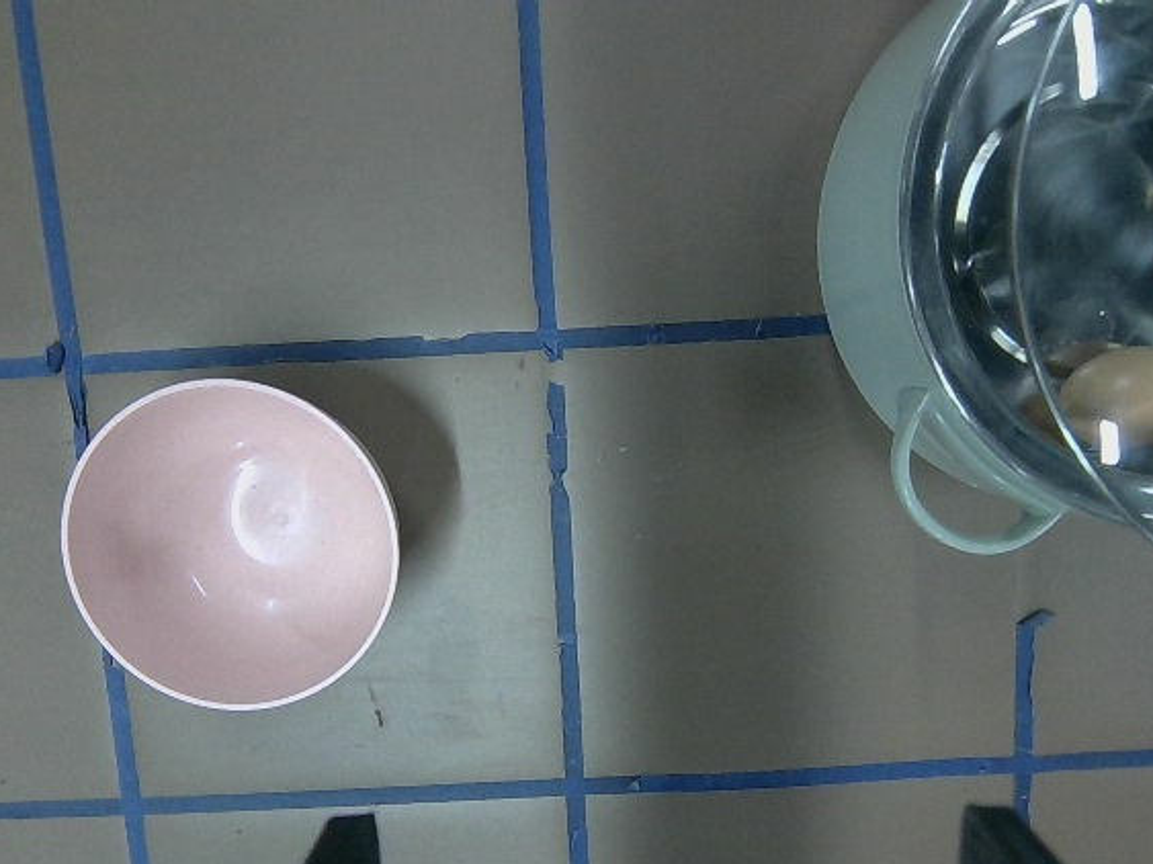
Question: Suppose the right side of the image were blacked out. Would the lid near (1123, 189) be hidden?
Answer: yes

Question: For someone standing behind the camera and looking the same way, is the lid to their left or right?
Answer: right

